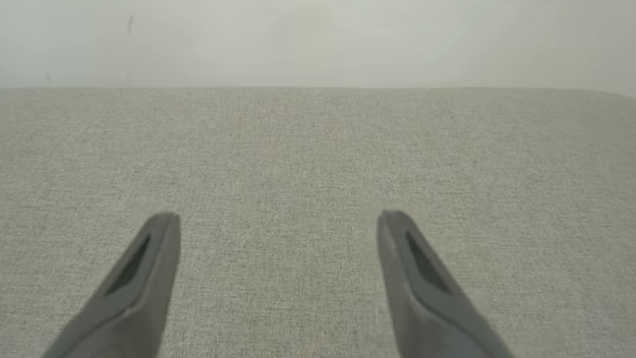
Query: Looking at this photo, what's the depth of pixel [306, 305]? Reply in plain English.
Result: About 9.5 inches from the camera.
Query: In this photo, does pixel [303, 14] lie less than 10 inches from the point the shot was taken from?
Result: no
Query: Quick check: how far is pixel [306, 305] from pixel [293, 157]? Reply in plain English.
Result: They're about 4.8 inches apart.
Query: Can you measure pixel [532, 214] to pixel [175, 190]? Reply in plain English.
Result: Roughly 8.4 inches in a straight line.
